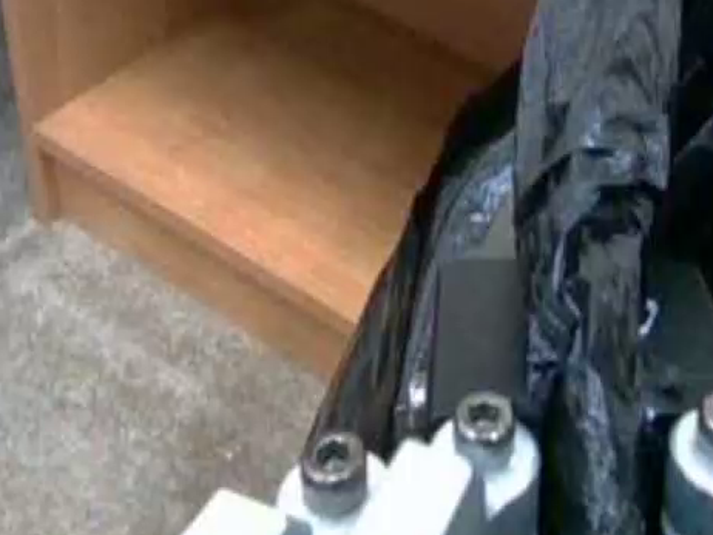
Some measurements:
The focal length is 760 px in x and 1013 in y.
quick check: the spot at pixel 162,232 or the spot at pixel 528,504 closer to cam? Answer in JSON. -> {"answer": "spot at pixel 528,504"}
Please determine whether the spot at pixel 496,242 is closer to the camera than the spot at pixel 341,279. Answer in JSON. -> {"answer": true}
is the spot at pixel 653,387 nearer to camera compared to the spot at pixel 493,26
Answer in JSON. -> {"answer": true}
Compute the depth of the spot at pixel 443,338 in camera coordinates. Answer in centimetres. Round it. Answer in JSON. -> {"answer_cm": 11}
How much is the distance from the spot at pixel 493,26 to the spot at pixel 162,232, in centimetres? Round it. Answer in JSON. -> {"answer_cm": 32}
